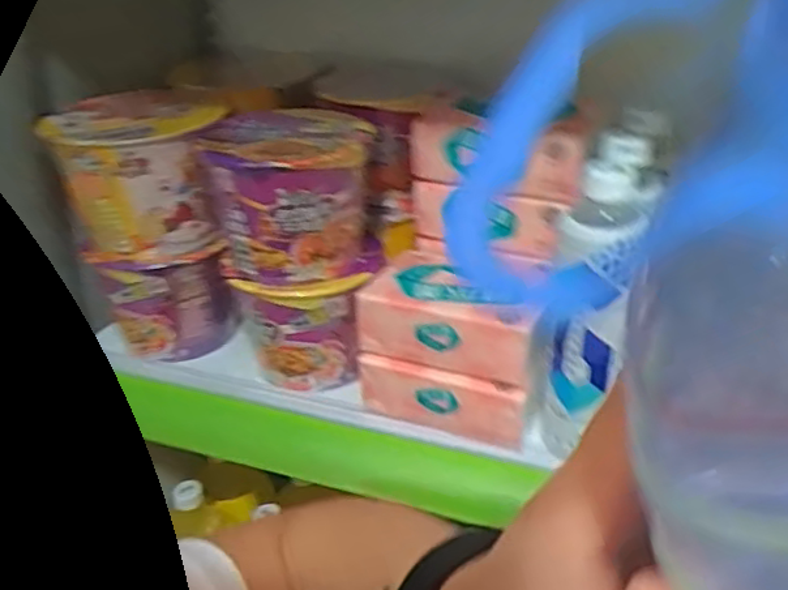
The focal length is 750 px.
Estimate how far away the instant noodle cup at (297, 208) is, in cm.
60.0
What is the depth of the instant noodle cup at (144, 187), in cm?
64.0
